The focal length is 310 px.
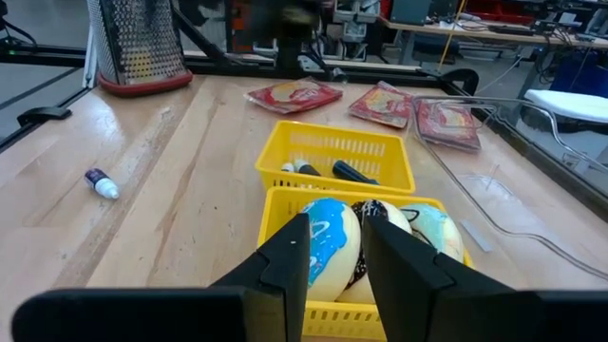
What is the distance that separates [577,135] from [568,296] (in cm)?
189.8

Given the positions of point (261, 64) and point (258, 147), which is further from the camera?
point (261, 64)

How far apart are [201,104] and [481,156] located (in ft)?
1.501

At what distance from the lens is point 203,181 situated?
1.164 feet

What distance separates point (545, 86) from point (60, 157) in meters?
3.291

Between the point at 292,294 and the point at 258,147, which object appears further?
the point at 258,147

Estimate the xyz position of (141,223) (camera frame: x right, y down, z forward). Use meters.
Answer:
(-0.157, 0.047, 0.294)

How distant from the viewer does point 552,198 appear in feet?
1.298

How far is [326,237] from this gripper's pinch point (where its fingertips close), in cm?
9.7

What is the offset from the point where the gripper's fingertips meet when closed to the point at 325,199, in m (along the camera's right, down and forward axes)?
(0.004, 0.001, 0.125)

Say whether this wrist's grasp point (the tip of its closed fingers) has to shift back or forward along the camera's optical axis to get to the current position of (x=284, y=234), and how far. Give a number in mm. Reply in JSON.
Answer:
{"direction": "back", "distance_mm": 22}

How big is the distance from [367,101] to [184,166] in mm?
346

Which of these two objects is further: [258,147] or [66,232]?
[258,147]

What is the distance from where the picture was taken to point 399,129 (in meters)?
0.516

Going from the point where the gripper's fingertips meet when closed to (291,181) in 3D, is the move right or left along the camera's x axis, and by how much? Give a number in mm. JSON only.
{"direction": "left", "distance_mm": 24}

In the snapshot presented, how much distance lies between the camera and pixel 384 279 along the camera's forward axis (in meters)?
0.085

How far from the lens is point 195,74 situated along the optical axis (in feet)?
2.138

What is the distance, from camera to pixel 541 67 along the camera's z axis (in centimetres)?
251.8

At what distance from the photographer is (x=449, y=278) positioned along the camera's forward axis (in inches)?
2.46

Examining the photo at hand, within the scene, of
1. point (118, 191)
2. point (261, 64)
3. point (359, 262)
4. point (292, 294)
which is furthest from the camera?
point (261, 64)

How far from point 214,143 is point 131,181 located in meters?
0.119

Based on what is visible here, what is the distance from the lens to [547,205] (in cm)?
38.1

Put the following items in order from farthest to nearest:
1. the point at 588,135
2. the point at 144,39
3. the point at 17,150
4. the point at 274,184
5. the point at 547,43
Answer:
1. the point at 547,43
2. the point at 588,135
3. the point at 144,39
4. the point at 17,150
5. the point at 274,184

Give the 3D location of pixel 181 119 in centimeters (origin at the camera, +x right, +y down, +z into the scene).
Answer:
(-19.1, -8.4, 47.8)

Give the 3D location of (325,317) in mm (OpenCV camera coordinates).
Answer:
(12, 89, 192)

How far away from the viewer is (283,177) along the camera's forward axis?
284 millimetres

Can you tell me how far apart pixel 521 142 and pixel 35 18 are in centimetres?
468.3
